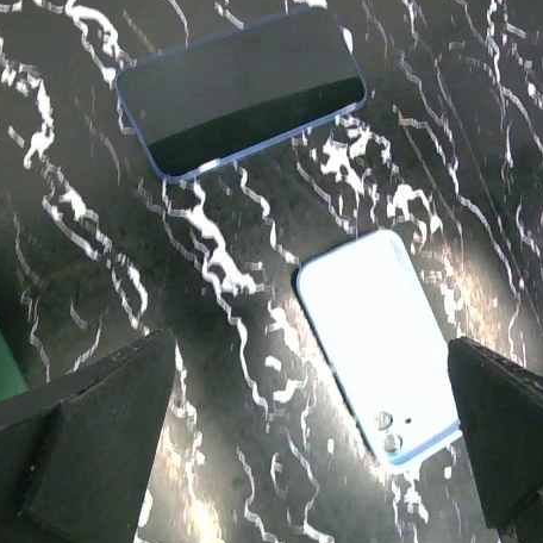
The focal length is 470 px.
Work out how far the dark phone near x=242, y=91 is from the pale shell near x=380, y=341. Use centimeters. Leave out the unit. 18.3
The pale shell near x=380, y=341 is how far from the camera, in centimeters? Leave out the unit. 31.2
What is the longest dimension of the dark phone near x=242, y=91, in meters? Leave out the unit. 0.145
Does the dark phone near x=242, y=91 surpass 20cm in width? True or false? false
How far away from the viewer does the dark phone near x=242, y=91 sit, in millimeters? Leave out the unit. 286
